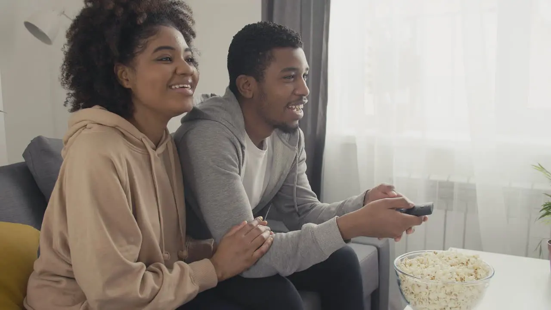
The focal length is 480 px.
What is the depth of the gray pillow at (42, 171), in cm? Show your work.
Edges: (62, 140), (44, 197)
Physical size ≈ 19.4 cm
Size in the image = √((62 − 44)² + (197 − 140)²) = 60 px
Distance = focal length × physical size / size in the image = 480 × 19.4 / 60 = 155.2 cm
